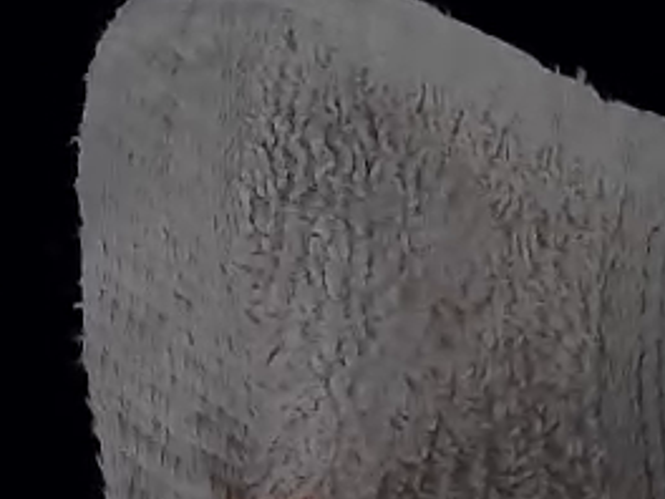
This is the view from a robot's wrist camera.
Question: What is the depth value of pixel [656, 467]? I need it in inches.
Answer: Somewhere near 6.0 in.

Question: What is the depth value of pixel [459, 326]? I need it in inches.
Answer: Somewhere near 6.0 in.

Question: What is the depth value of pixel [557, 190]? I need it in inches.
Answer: Somewhere near 6.2 in.

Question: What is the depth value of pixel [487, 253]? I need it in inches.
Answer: Somewhere near 6.0 in.

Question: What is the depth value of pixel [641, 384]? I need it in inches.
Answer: Somewhere near 6.0 in.

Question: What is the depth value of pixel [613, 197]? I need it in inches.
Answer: Somewhere near 6.2 in.

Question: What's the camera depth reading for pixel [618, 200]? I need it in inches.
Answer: Around 6.2 in.

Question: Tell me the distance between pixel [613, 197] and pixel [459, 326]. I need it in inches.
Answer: Just about 0.9 in.

